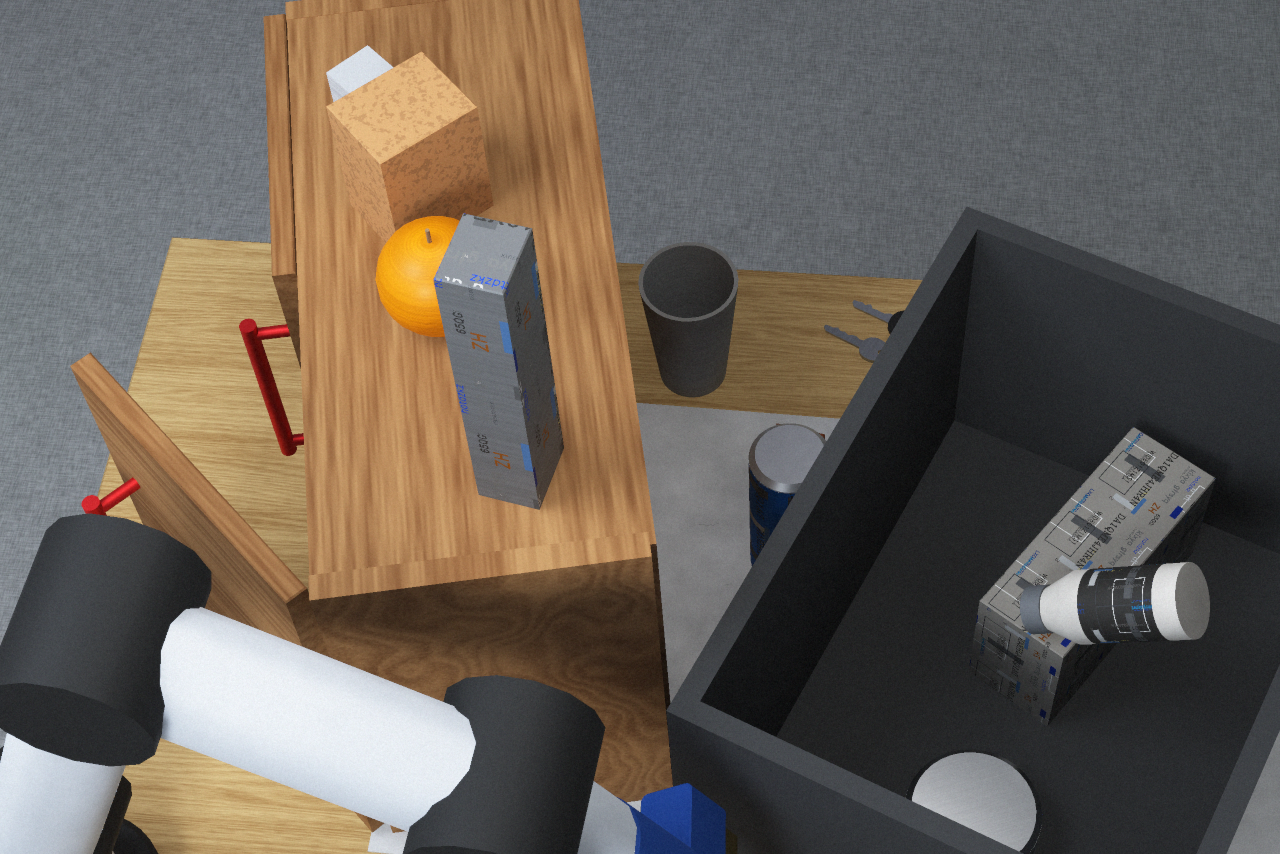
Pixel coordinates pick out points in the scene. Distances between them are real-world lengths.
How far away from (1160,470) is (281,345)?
0.65 m

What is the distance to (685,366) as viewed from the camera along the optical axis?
1.56 meters

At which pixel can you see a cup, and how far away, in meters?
[690, 294], 1.582 meters

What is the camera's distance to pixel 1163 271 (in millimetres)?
2457

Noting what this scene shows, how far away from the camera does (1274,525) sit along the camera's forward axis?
58.19 inches

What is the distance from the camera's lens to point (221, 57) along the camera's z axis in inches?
106.74

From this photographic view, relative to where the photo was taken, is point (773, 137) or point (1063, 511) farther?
point (773, 137)

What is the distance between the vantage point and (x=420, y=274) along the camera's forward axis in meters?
1.21

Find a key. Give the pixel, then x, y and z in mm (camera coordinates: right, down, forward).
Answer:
(864, 346), at (164, -59, 1615)

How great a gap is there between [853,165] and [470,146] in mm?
1358

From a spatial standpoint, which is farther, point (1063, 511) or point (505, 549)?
point (1063, 511)

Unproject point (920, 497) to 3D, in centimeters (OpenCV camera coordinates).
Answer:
(19.6, 4.9, 154.0)

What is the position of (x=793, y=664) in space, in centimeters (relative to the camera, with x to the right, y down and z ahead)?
(9.8, 15.1, 140.4)

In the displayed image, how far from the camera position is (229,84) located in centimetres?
268.5

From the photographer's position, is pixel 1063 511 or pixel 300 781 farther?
pixel 1063 511

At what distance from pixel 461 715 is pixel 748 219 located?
1.51 m

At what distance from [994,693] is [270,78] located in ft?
2.01

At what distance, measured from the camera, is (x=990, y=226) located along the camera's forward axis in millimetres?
1394

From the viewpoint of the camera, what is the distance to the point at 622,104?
263.5 cm
